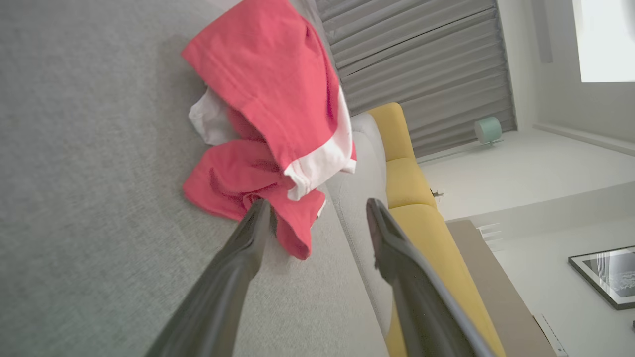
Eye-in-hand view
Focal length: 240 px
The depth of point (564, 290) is 1.3 meters.
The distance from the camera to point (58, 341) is 0.1 meters.
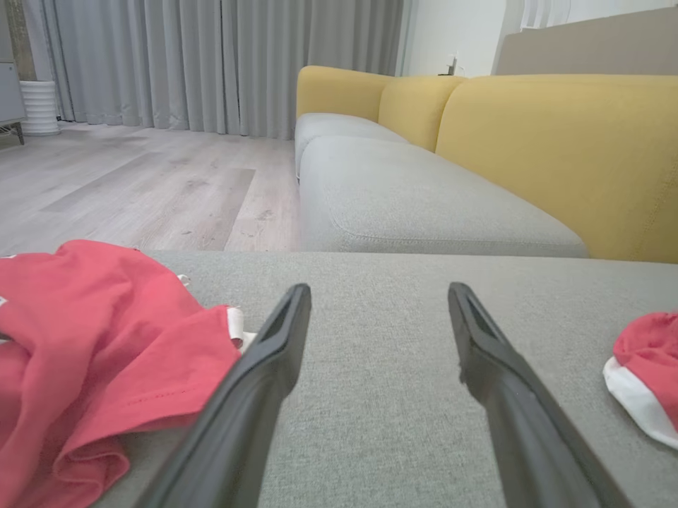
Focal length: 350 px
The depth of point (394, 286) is 0.3 meters.
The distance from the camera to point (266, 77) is 3.3 meters.
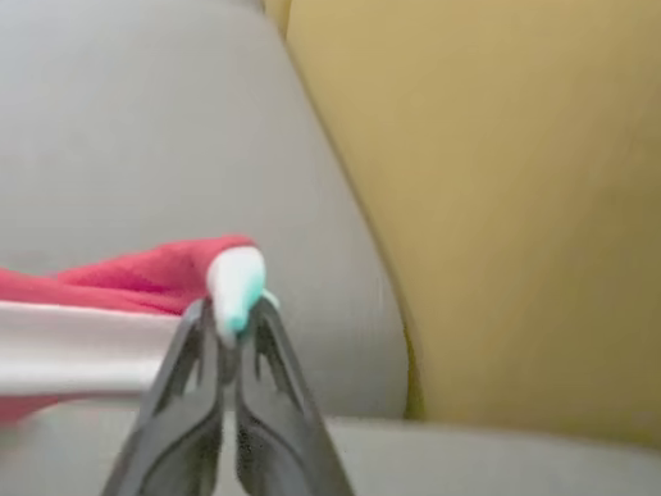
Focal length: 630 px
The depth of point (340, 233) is 0.6 meters.
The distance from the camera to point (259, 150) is 0.7 meters.
